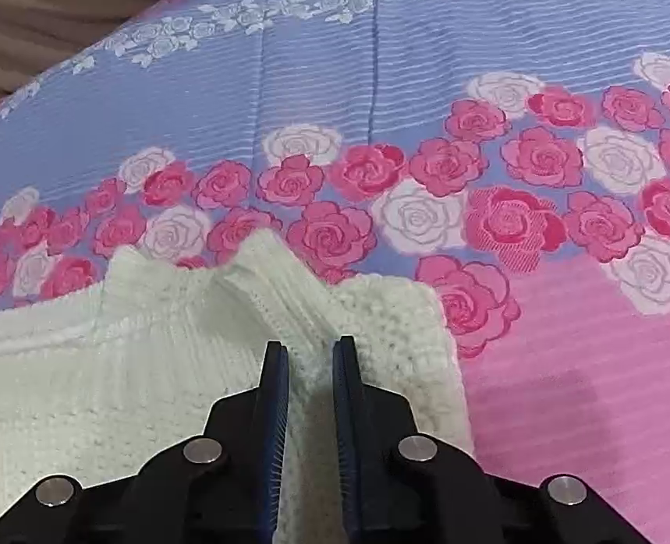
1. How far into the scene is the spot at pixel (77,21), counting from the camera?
Looks like 41.4 centimeters.
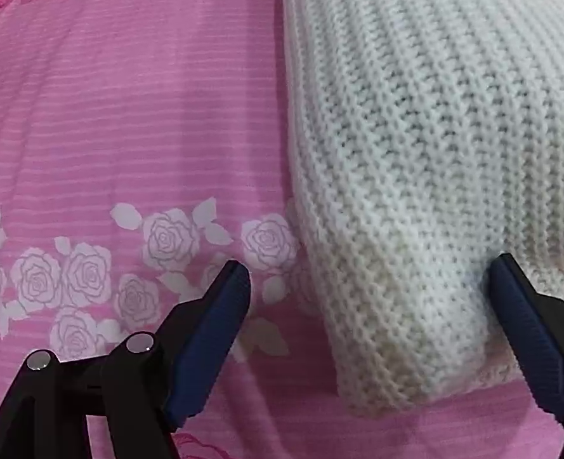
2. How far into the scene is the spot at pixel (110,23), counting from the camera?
Looks like 19.4 centimeters.
